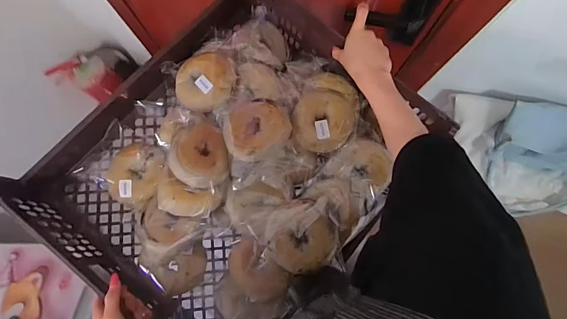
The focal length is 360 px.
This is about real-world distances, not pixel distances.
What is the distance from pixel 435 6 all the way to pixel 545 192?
0.485 meters

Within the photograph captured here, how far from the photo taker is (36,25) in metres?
1.007

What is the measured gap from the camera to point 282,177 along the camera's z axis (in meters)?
0.615

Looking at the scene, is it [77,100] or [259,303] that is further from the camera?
[77,100]

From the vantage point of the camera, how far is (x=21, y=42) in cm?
97.1

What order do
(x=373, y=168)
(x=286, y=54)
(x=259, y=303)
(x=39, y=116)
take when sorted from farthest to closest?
(x=39, y=116) → (x=286, y=54) → (x=373, y=168) → (x=259, y=303)

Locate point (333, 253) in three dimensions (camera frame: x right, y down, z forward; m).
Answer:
(0.076, 0.141, 0.545)

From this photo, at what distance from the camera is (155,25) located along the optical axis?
103.3 centimetres

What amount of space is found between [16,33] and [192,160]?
2.484 ft

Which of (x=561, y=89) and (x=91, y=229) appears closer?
(x=91, y=229)

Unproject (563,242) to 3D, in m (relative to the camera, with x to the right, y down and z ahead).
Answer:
(0.797, 0.235, 1.034)

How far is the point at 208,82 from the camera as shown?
23.75 inches

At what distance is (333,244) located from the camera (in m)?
0.545

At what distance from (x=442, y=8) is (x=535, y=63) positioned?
1.067 ft

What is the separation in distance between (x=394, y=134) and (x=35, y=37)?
102.6 cm

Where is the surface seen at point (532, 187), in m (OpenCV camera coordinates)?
(0.533, 0.061, 0.777)

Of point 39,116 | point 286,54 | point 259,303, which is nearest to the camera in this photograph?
point 259,303

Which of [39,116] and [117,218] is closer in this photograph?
[117,218]

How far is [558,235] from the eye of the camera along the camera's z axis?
1038mm

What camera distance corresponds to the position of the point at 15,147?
3.293 feet

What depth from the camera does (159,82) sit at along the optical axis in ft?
2.212

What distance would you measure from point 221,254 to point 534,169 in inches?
27.11

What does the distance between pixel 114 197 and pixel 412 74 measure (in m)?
0.671
